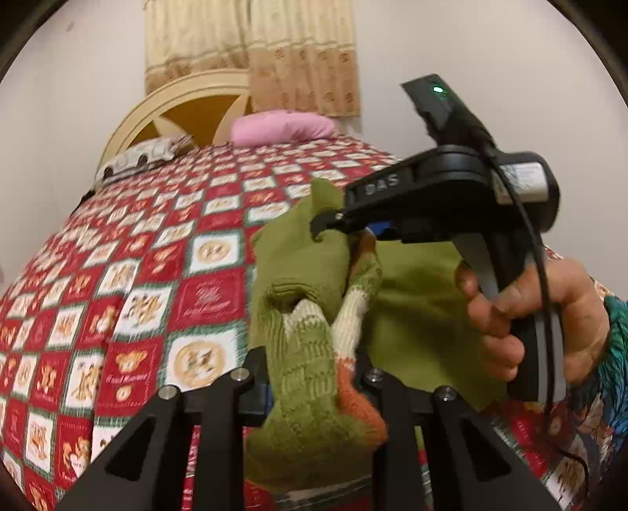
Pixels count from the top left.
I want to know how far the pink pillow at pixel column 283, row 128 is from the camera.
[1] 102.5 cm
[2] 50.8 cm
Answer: 1
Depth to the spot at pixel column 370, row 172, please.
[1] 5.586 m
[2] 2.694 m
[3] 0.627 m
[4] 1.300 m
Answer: 3
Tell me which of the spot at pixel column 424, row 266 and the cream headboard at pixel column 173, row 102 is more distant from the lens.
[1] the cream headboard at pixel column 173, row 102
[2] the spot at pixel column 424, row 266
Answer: 1
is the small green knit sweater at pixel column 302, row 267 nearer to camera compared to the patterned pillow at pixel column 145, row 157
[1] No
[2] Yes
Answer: 2
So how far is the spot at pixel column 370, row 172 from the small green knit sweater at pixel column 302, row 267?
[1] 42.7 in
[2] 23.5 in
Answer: 2
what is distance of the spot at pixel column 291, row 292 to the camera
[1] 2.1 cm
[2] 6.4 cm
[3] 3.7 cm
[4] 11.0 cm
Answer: 4
